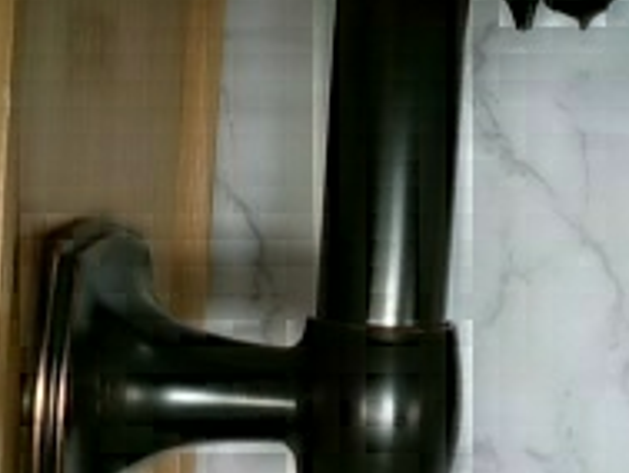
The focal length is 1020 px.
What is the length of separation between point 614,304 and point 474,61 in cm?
6.3

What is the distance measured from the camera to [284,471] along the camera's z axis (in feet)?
0.784

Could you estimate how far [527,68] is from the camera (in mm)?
226

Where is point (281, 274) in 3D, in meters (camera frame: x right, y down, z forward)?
(-0.008, 0.009, 0.239)

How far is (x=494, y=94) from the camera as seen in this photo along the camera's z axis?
22.7cm

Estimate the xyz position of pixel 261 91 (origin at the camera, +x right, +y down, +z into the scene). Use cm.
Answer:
(-1.2, -3.3, 23.6)

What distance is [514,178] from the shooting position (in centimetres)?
22.8

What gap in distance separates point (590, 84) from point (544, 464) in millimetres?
86

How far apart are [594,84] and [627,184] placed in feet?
0.076

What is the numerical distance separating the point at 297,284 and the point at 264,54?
0.054 metres

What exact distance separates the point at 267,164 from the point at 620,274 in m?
0.083

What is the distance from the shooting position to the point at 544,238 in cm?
22.9

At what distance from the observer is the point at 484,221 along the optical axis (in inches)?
9.07

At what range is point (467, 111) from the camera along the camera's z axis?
9.00 inches

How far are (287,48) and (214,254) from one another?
0.051 metres

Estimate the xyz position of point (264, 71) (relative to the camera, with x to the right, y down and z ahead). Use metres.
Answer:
(-0.012, -0.038, 0.236)

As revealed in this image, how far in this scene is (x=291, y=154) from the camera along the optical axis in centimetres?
23.7

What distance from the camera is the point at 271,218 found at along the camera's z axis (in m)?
0.238
